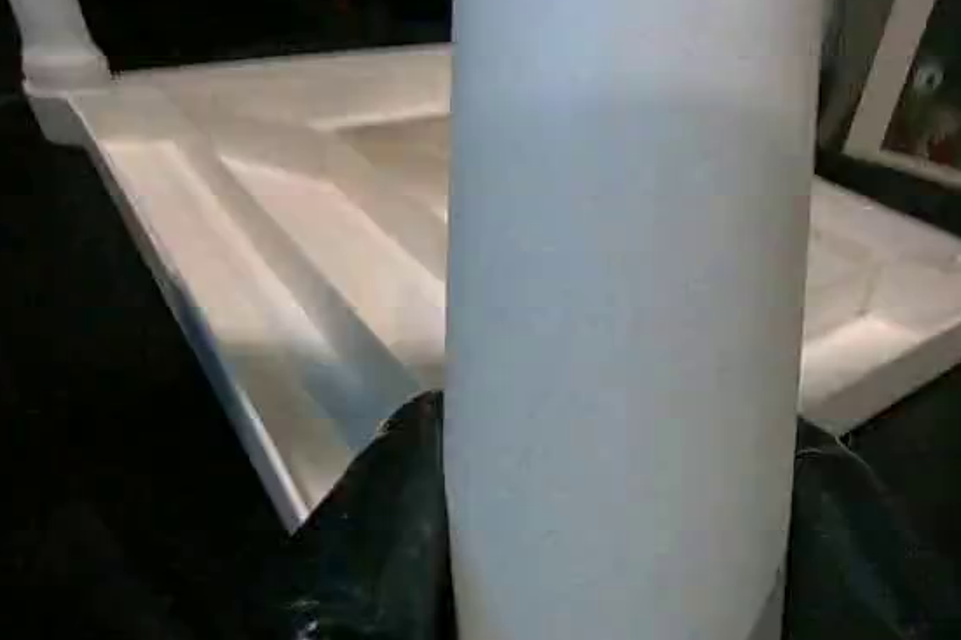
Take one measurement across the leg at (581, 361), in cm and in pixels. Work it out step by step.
Physical size ≈ 4.1 cm
Opposite edges: (448, 358), (800, 366)
Apparent size = √((800 - 448)² + (366 - 358)²) = 352 px
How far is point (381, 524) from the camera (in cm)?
7.4
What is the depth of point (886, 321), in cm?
35.3
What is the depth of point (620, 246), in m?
0.07
